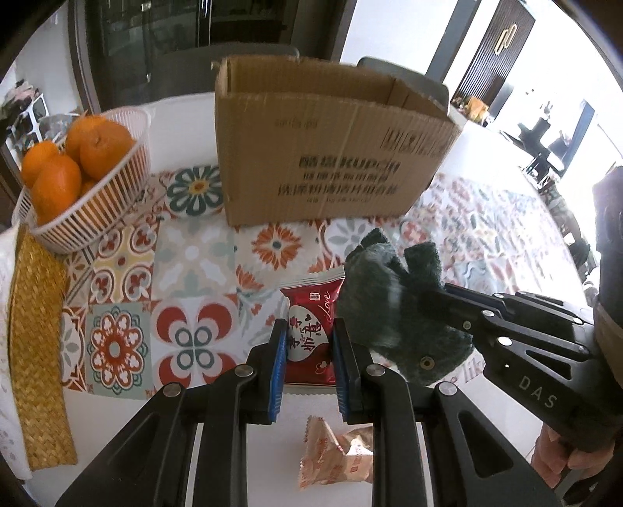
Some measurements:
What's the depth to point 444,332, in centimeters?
12.8 cm

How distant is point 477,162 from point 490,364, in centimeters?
64.6 cm

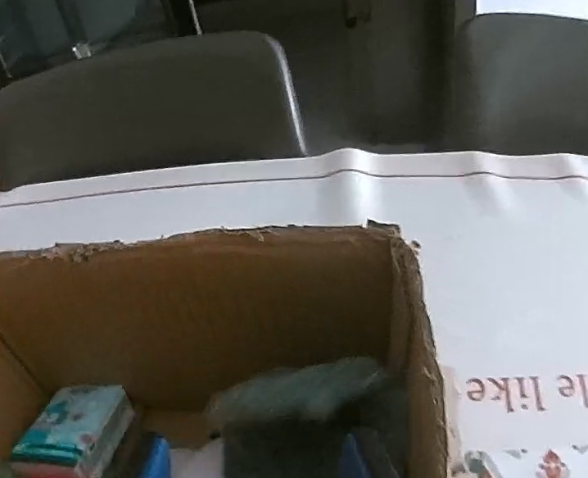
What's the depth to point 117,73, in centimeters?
48.9 cm

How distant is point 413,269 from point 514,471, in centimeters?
16.9 cm

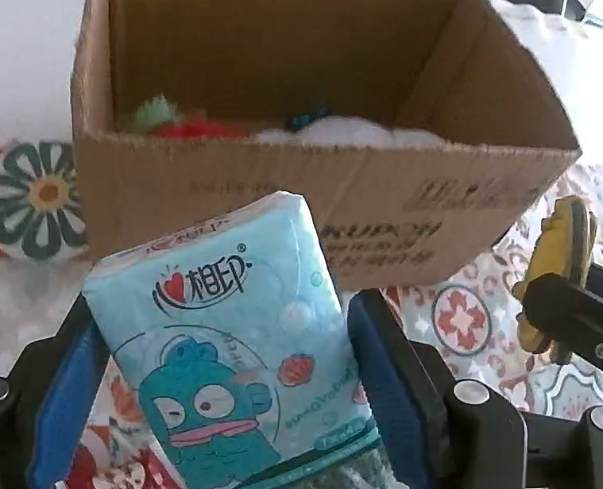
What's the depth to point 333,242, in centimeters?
24.1 cm

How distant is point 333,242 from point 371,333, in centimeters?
13.6 cm

